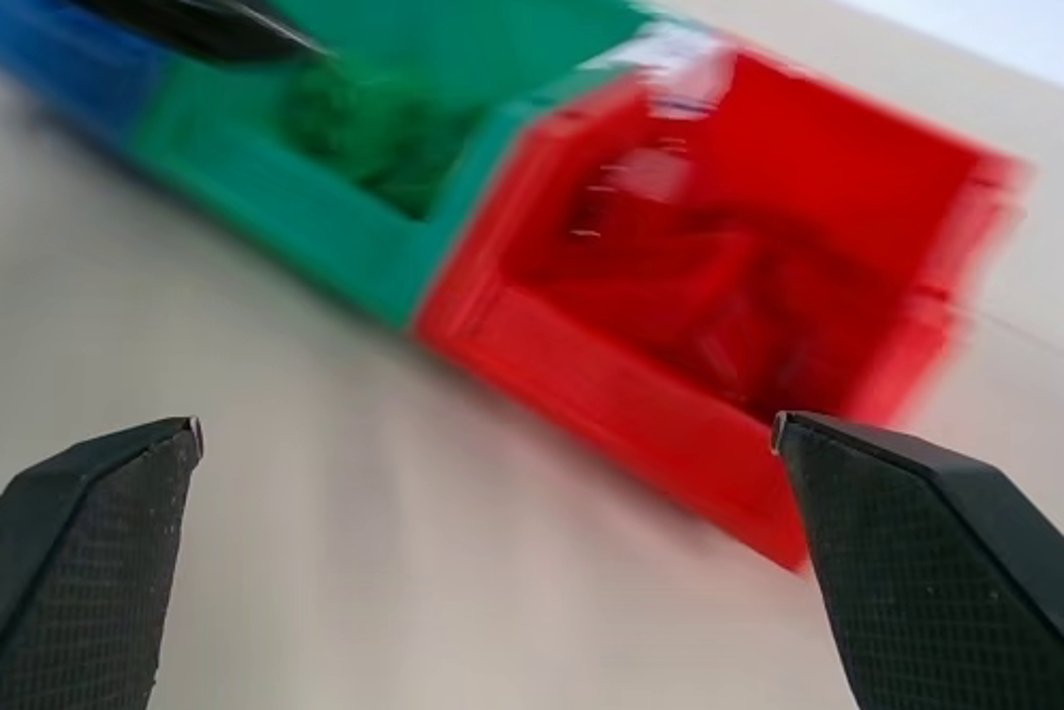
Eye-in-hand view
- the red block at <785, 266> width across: 126 millimeters
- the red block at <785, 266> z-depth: 305 millimeters
